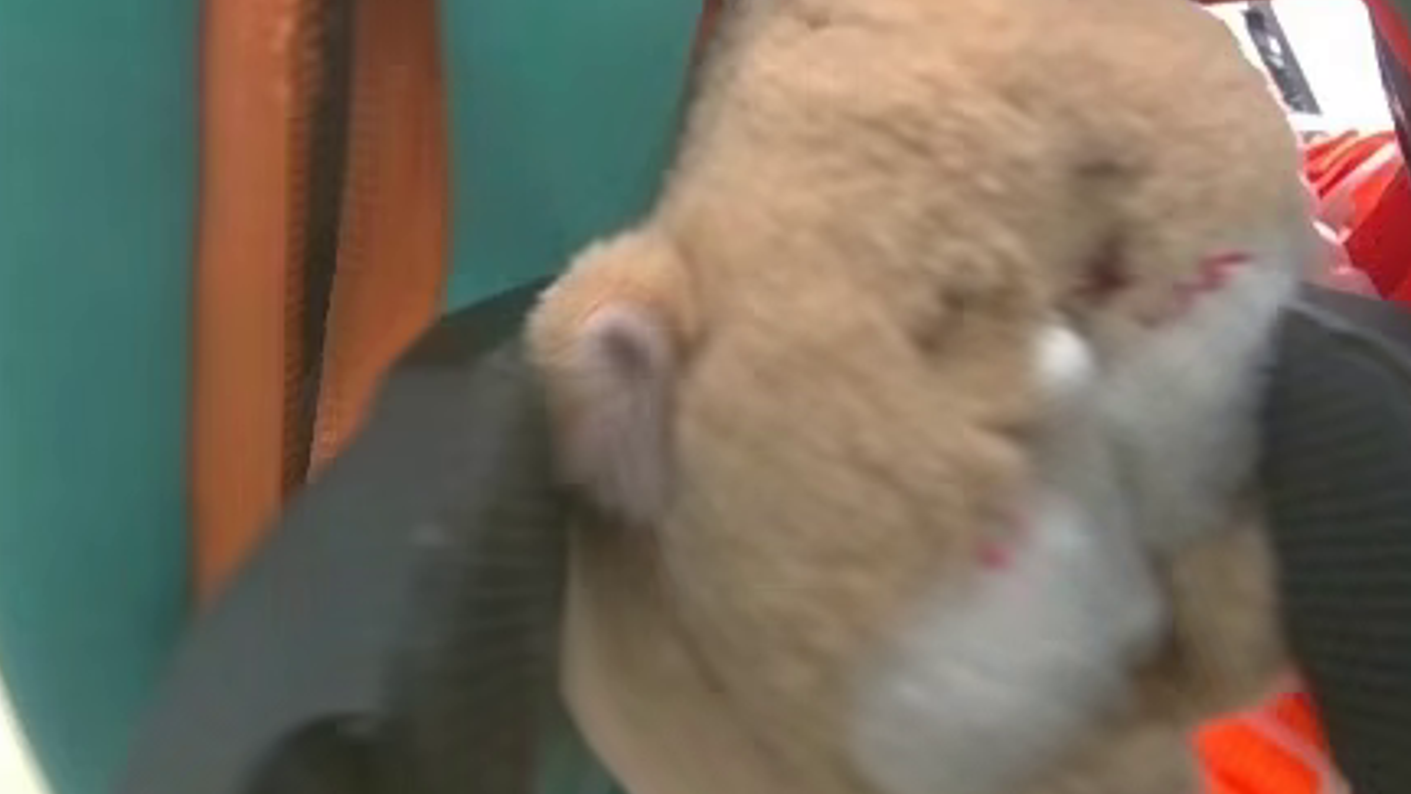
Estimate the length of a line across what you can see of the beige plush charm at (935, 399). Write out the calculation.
True size ≈ 4.9 cm
Edge pixels: (557, 439), (1269, 364)
Size in pixels = √((1269 − 557)² + (439 − 364)²) = 716 px
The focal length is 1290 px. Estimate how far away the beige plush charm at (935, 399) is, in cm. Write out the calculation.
Depth = focal length × true size ÷ size in pixels = 1290 × 4.9 ÷ 716 = 8.8 cm
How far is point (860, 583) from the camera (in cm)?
8.1
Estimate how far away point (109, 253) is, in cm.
9.3
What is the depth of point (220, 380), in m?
0.097
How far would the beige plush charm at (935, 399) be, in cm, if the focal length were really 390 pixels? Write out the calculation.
Depth = focal length × true size ÷ size in pixels = 390 × 4.9 ÷ 716 = 2.7 cm
